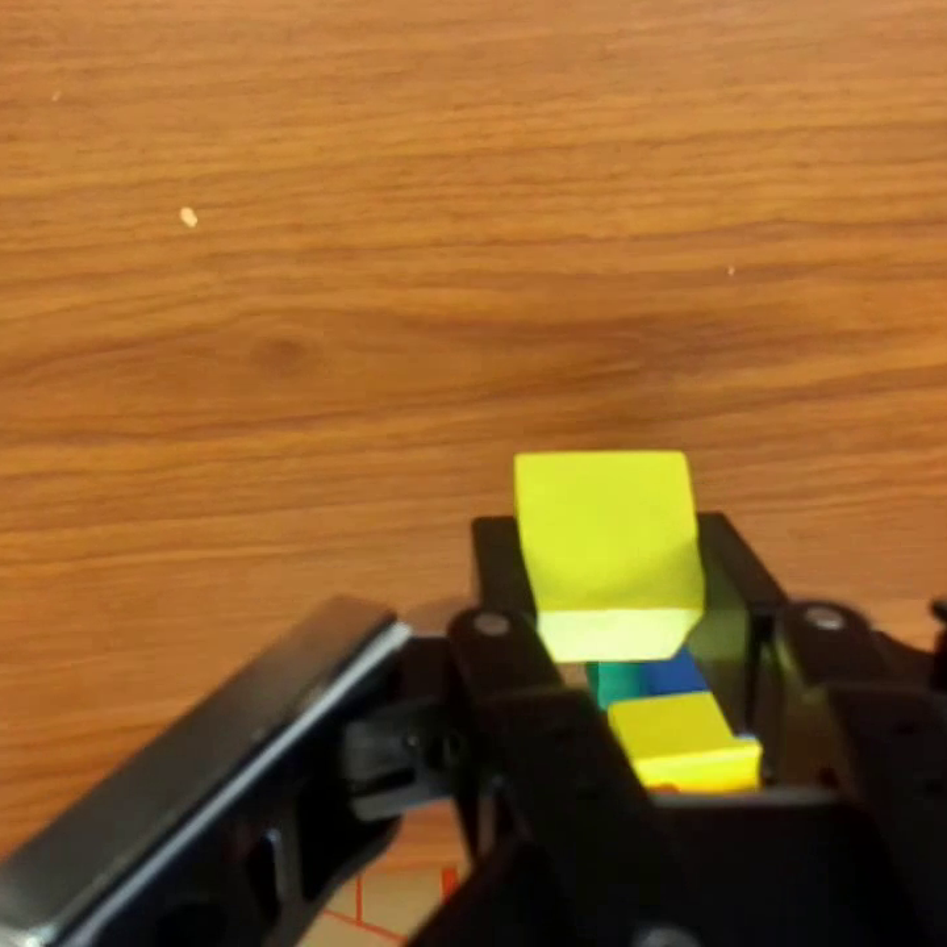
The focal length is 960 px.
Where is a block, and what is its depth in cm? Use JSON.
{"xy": [604, 504], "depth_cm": 16.9}
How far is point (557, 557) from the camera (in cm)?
16.3
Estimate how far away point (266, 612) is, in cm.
34.8
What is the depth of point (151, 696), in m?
0.360
